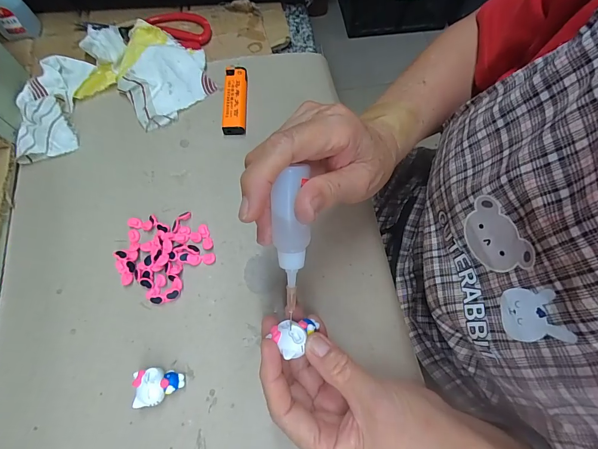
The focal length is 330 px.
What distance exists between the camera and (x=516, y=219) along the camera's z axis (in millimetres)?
201

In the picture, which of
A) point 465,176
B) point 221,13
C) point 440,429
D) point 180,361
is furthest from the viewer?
point 221,13

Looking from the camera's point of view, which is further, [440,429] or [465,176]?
[465,176]

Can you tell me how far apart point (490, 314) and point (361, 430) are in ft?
0.369

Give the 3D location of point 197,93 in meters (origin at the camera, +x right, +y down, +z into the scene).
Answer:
(-0.111, -0.143, 0.361)

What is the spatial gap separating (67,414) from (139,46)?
355mm

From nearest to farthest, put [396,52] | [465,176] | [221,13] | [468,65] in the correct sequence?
[465,176]
[468,65]
[221,13]
[396,52]

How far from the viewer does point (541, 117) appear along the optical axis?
199mm

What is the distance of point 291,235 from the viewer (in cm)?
19.3

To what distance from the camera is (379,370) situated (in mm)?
262

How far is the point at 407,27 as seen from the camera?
1529mm

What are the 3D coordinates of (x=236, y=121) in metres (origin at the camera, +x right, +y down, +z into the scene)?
(-0.063, -0.104, 0.335)

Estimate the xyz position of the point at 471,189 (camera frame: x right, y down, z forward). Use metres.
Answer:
(0.119, -0.024, 0.227)

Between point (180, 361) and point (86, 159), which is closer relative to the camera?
point (180, 361)

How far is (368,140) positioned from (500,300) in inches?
5.33

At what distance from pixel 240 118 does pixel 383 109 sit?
146 millimetres

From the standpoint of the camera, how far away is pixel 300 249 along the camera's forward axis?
198 millimetres

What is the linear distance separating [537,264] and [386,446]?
5.36 inches

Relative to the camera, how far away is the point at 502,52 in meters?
0.260

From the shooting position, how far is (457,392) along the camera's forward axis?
314mm

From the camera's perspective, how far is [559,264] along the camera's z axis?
6.90 inches

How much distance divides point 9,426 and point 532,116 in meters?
0.427

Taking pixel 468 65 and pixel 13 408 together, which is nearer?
pixel 13 408
